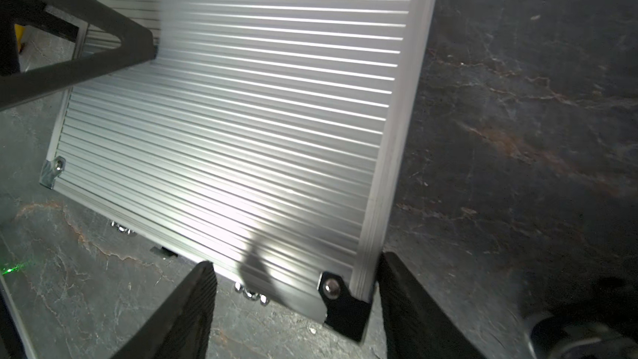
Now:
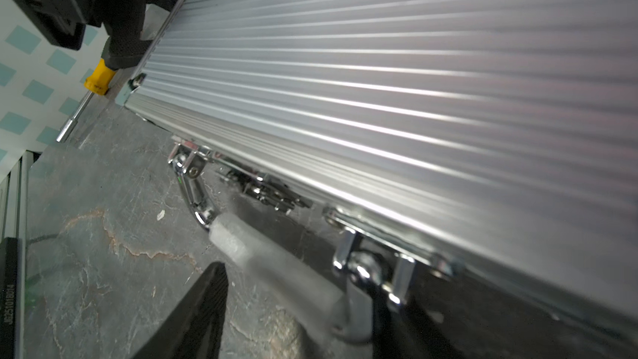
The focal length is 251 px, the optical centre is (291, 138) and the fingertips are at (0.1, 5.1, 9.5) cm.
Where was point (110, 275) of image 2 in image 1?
[86, 266]
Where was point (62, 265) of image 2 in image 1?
[31, 247]
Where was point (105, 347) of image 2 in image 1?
[96, 318]
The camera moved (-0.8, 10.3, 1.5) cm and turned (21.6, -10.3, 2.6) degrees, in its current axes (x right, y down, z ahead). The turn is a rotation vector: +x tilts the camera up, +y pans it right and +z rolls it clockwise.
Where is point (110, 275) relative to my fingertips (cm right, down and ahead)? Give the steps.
Match in image 1: (86, 266)
Lens distortion: small
Corrected for the turn = (86, 266) rotated by (-21.6, 10.3, -2.6) degrees = (112, 400)
Parallax in y = 400 - 275 = 125 px
Pixels from centre = 400 - 138 = 262 px
Depth = (focal length · move down - pixels from centre · move ahead) / parallax = (251 · 10.3 - 262 · 1.5) / 125 = (2585.3 - 393) / 125 = 2192.3 / 125 = 17.5 cm
Right of the camera ≈ -12.7 cm
Down from the camera ≈ 8.9 cm
Offset = (right, down, depth) - fingertips = (-12.7, 8.9, 17.5) - (0.1, 5.1, 9.5) = (-12.8, 3.8, 8.0) cm
Is that point where the fingertips would close? no
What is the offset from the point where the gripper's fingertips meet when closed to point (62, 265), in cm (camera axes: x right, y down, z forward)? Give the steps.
Match in image 1: (31, 247)
Lens distortion: small
Corrected for the turn = (31, 247) rotated by (-21.6, 10.3, -2.6) degrees = (66, 367)
Parallax in y = 367 - 265 = 102 px
Pixels from centre = 367 - 138 = 229 px
Depth = (focal length · move down - pixels from centre · move ahead) / parallax = (251 · 10.3 - 229 · 1.5) / 102 = (2585.3 - 343.5) / 102 = 2241.8 / 102 = 22.0 cm
Right of the camera ≈ -20.2 cm
Down from the camera ≈ 10.5 cm
Offset = (right, down, depth) - fingertips = (-20.2, 10.5, 22.0) - (0.1, 5.1, 9.5) = (-20.3, 5.4, 12.5) cm
Is that point where the fingertips would close? no
